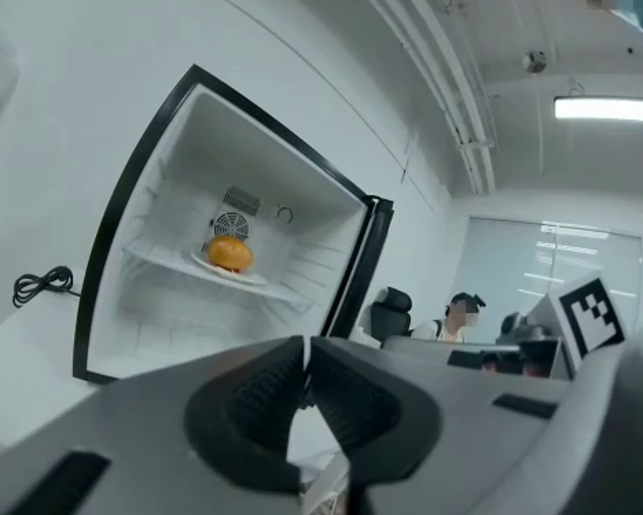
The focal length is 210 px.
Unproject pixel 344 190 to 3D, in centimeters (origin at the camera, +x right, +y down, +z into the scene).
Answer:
(4.4, -12.9, 38.2)

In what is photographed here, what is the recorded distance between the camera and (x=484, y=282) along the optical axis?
7.087ft

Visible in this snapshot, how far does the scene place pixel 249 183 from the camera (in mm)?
459

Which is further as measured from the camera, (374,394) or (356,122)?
(356,122)

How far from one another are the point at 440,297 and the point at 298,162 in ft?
8.673

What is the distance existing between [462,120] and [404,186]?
87.7 cm

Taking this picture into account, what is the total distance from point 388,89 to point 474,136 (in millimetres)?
1021

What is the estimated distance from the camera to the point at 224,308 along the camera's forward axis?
482mm

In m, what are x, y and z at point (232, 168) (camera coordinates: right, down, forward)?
(-0.204, -0.204, 0.423)

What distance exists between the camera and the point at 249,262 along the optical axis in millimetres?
396

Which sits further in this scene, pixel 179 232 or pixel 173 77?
pixel 173 77

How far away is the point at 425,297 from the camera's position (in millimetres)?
2347

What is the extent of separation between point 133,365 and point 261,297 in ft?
1.140

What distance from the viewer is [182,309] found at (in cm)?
41.4

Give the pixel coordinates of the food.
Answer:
(230,253)

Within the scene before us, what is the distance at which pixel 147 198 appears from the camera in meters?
0.233

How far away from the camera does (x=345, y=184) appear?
37.8 centimetres

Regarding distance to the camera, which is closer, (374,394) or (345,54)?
(374,394)
